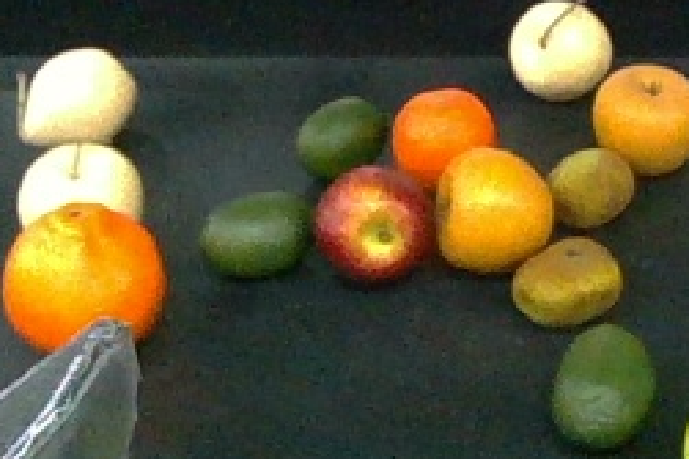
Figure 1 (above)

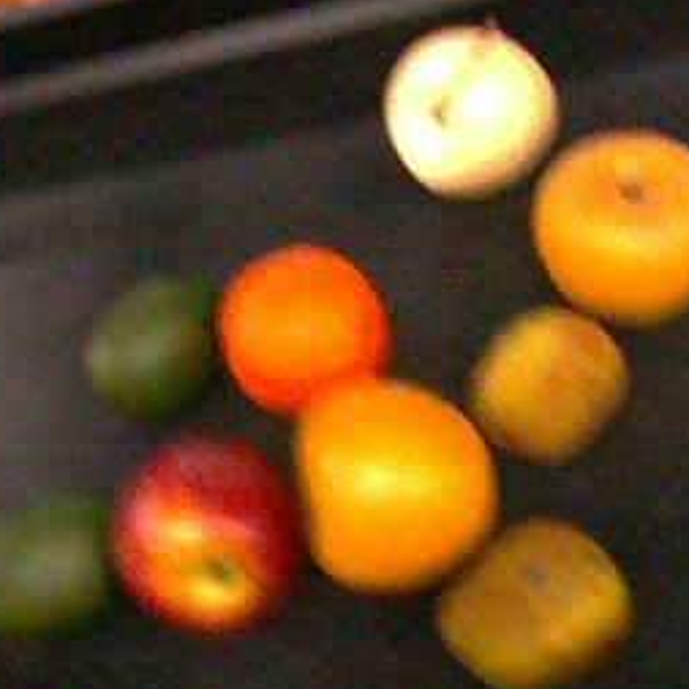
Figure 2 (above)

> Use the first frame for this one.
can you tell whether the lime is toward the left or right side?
right
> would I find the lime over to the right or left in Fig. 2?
left
